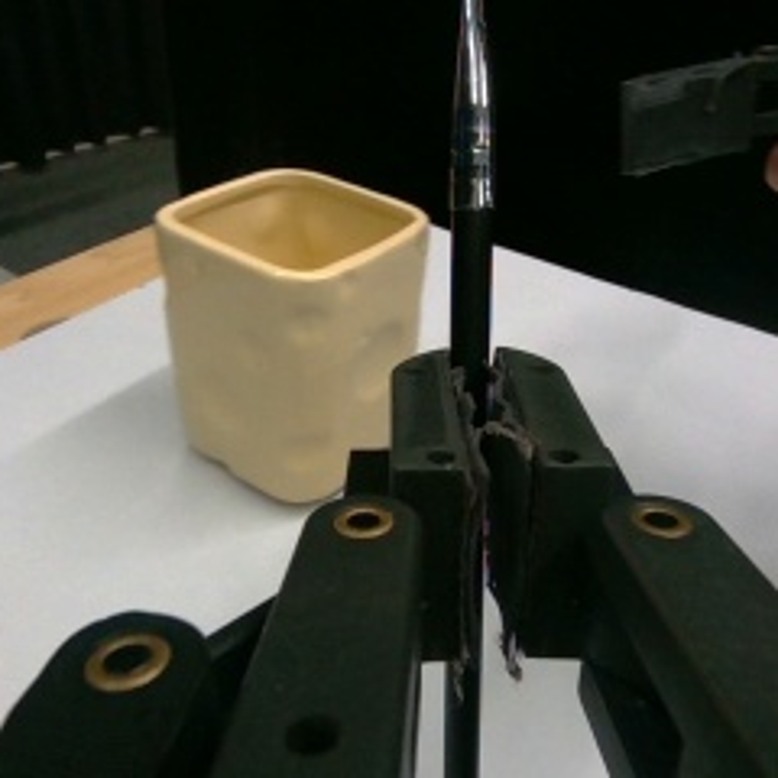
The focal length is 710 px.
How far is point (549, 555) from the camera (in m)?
0.079
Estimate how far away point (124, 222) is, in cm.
192.0
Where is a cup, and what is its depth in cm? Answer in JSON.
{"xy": [293, 251], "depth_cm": 31.9}
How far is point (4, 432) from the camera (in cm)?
31.7
